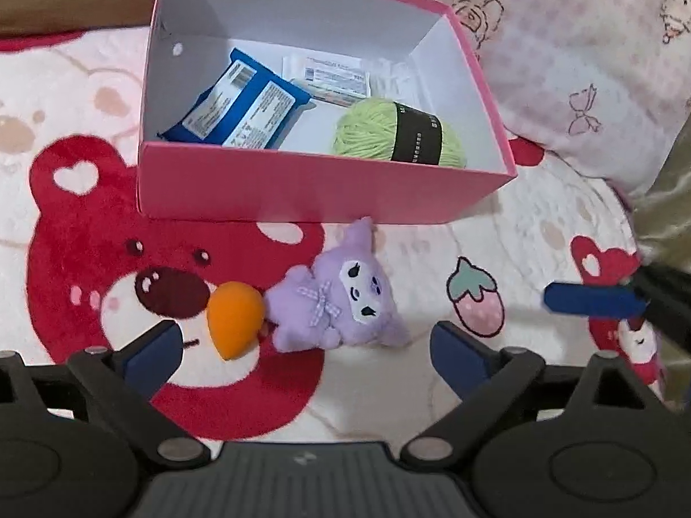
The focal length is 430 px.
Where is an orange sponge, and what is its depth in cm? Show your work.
Location: (235, 311)
Edges: (230, 281), (242, 353)
Size in the image = sqrt((242 - 230)^2 + (353 - 281)^2) = 73 px
Real size ≈ 5.0 cm
Distance = focal length * real size / size in the image = 430 * 5.0 / 73 = 29.5 cm
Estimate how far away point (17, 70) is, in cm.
30.5
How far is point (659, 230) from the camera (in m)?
0.721
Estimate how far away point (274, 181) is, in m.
0.271
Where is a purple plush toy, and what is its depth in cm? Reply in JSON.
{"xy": [333, 303], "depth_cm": 30.0}
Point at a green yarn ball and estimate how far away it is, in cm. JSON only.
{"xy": [365, 133], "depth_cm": 33.9}
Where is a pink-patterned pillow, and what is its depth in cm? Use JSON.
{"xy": [589, 20], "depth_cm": 38.1}
